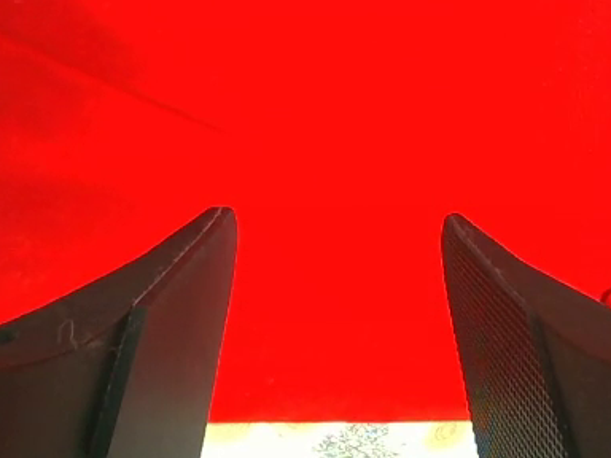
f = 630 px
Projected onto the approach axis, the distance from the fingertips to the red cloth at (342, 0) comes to 79 millimeters.
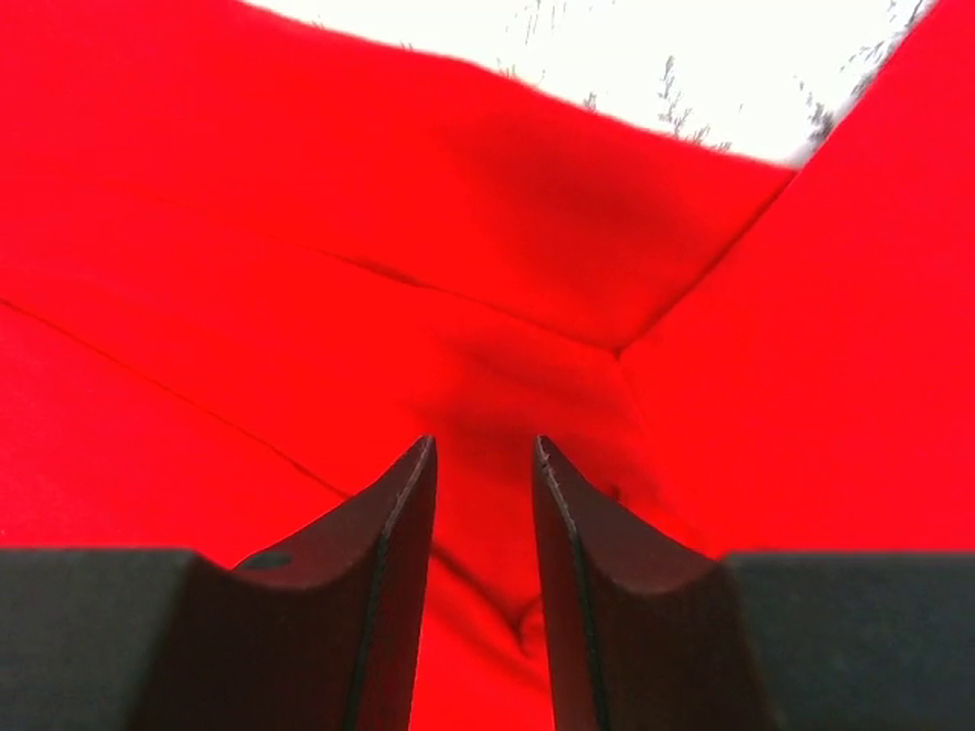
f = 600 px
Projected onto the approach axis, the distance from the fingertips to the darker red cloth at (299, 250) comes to 54 millimeters.
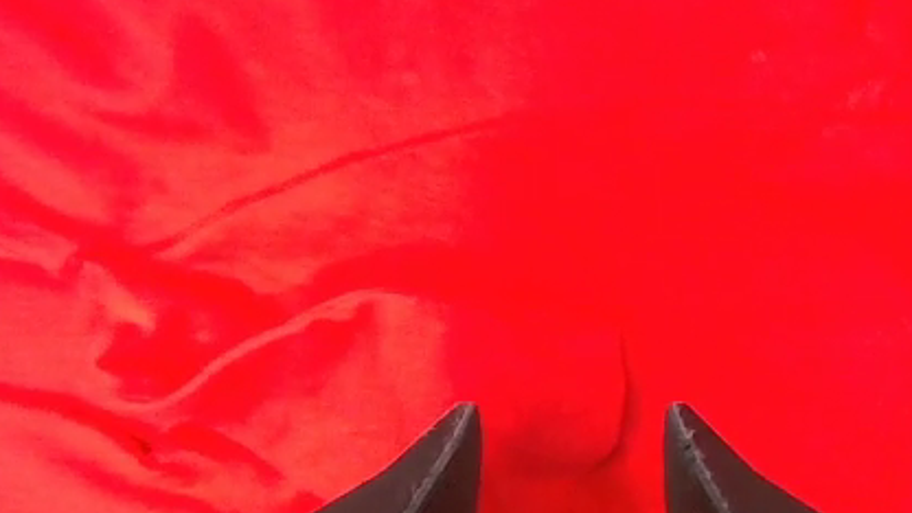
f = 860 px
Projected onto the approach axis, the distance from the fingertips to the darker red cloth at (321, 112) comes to 74 millimeters.
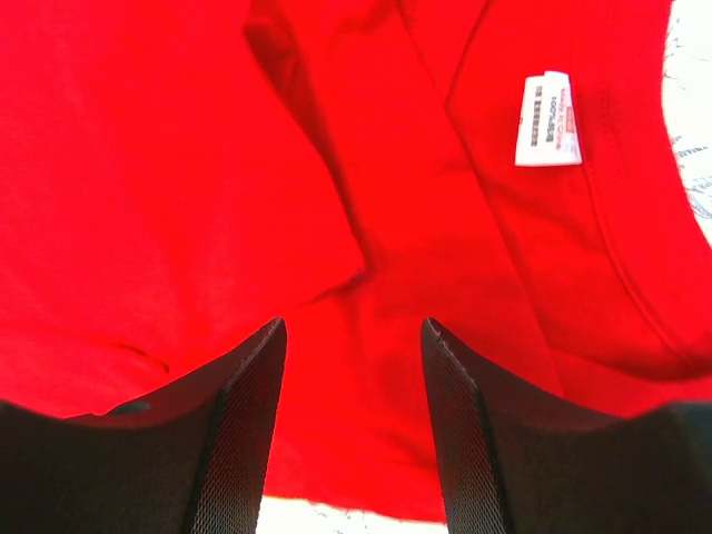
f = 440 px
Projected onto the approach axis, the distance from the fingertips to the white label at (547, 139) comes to 38 millimeters.
